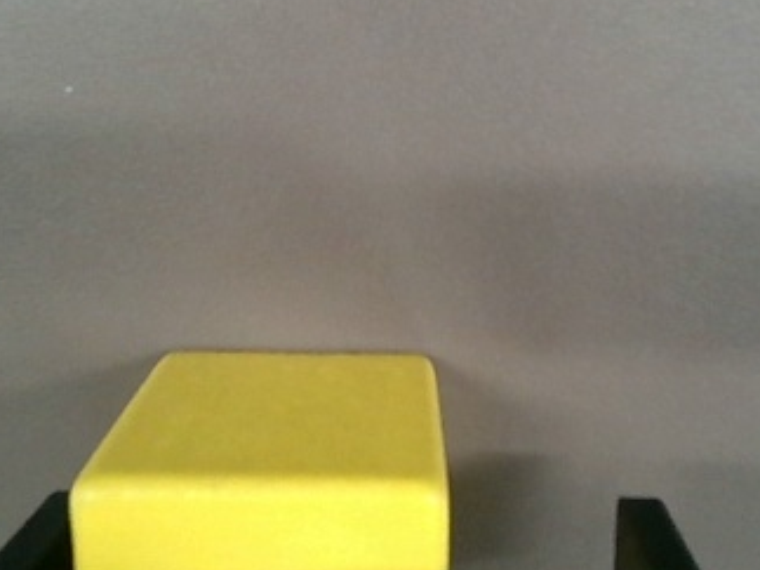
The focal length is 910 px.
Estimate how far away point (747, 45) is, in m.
0.16
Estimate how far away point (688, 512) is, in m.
0.17
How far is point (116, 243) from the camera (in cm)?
15.9
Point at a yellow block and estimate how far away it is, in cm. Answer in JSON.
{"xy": [262, 505], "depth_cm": 12.1}
